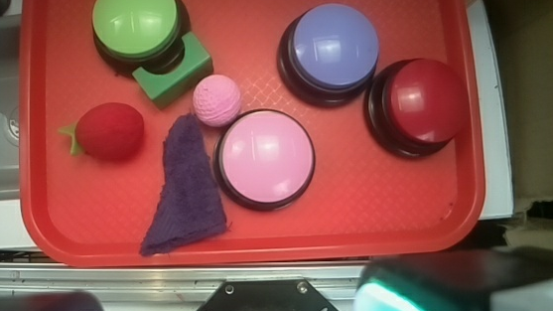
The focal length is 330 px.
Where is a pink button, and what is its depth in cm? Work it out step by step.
Location: (264, 158)
Endpoints: (229, 196), (300, 125)
Size in the image = √((300 - 229)² + (196 - 125)²) = 100 px
Physical size ≈ 8.0 cm
Distance = focal length × physical size / size in the image = 330 × 8.0 / 100 = 26.4 cm
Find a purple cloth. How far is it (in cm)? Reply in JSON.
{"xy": [184, 190], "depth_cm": 27.6}
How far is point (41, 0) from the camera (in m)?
0.284
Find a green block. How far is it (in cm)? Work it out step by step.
Location: (174, 73)
Endpoints: (145, 92), (204, 49)
Size in the image = √((204 - 145)² + (92 - 49)²) = 73 px
Physical size ≈ 5.9 cm
Distance = focal length × physical size / size in the image = 330 × 5.9 / 73 = 26.7 cm
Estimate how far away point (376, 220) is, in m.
0.288
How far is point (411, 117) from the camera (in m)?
0.261
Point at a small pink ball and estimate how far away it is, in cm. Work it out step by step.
Location: (215, 100)
Endpoints: (216, 75), (216, 127)
Size in the image = 127 - 75 = 52 px
Physical size ≈ 4.1 cm
Distance = focal length × physical size / size in the image = 330 × 4.1 / 52 = 26.0 cm
